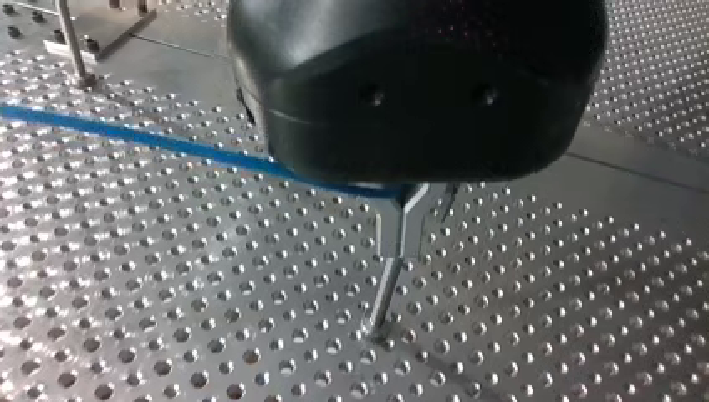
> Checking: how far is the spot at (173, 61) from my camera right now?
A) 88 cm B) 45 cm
B) 45 cm
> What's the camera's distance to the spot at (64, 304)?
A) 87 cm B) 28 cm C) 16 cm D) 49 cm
B) 28 cm
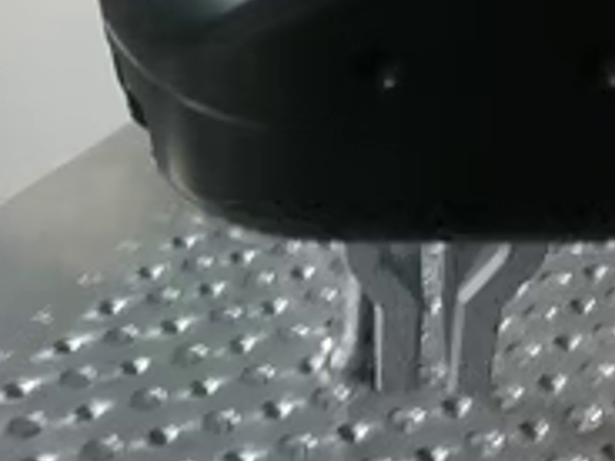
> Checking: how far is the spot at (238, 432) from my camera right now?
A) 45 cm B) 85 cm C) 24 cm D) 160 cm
C) 24 cm
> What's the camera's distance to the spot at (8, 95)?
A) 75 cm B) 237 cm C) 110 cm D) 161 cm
D) 161 cm
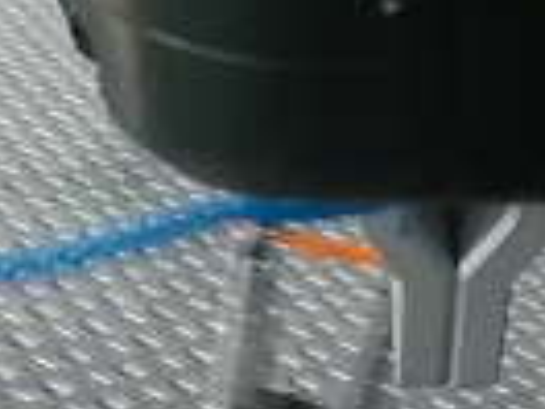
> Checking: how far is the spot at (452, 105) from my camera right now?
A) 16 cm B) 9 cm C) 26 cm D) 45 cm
B) 9 cm
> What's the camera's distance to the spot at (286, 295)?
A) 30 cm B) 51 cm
B) 51 cm
